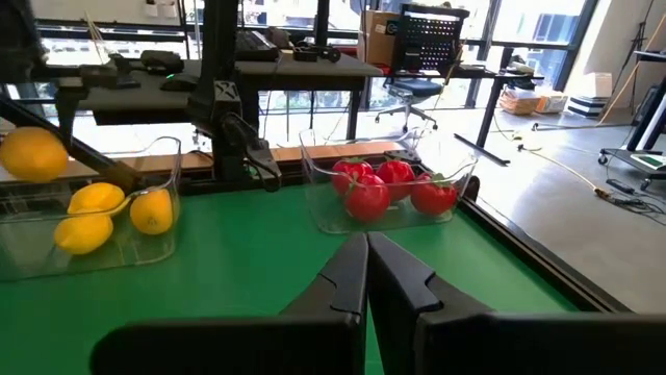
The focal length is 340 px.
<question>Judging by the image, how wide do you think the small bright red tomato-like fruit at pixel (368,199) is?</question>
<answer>That'd be about 6.3 centimetres.</answer>
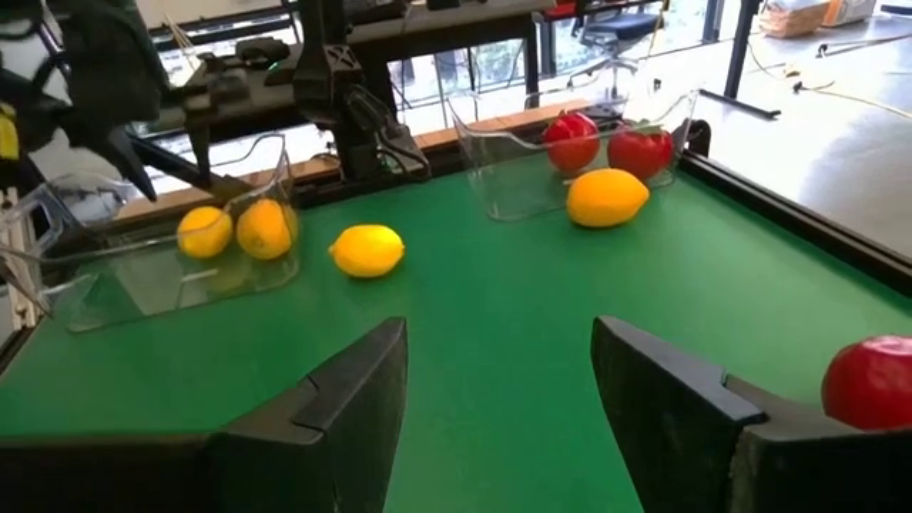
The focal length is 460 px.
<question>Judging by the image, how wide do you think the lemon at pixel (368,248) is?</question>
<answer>That'd be about 5.9 centimetres.</answer>
